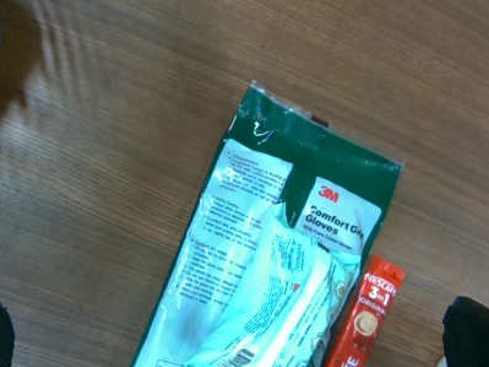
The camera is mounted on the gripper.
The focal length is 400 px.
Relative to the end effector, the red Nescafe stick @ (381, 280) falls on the right.
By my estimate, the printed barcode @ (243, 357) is 24.0 centimetres from the camera.
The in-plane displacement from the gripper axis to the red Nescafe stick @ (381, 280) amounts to 11.0 centimetres to the right and 12.8 centimetres down.
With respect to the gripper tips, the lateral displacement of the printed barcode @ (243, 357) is 0.4 centimetres to the right.
